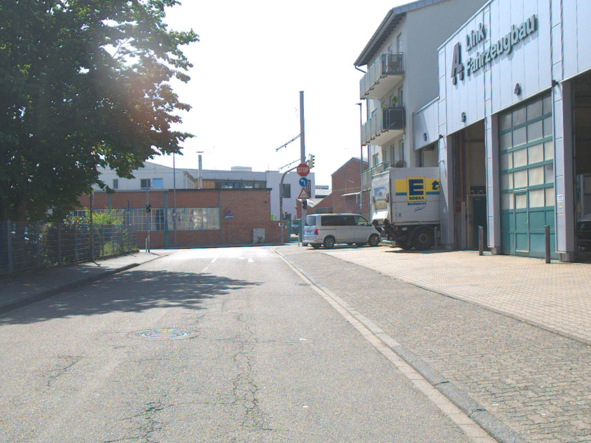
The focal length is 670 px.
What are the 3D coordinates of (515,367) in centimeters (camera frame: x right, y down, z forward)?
(219, 139, 673)

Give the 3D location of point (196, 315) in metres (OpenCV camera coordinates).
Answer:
(-1.67, 1.52, 11.19)

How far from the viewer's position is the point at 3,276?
1868 cm

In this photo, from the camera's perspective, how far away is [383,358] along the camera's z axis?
772cm

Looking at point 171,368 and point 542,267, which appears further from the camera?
point 542,267

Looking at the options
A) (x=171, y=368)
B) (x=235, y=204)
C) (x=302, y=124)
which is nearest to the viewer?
(x=171, y=368)

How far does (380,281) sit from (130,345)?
929 cm

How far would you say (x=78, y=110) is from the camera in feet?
63.8

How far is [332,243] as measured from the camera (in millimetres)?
38941

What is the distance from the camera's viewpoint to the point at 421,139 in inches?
1318

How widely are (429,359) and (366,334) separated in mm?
2094

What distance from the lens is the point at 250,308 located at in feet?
40.6

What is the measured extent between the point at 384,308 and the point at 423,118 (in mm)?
22583

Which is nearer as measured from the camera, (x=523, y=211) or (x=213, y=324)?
(x=213, y=324)

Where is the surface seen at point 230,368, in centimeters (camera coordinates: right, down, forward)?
(-70, 151, 715)

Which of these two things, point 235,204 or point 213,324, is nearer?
point 213,324

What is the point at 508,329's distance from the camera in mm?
8822

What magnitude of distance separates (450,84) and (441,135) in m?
2.40

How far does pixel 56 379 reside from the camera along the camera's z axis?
6.67m

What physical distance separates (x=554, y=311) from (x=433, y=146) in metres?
25.7

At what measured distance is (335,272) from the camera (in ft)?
67.7

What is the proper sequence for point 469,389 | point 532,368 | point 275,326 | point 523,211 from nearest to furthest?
point 469,389 → point 532,368 → point 275,326 → point 523,211

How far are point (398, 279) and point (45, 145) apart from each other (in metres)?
11.1
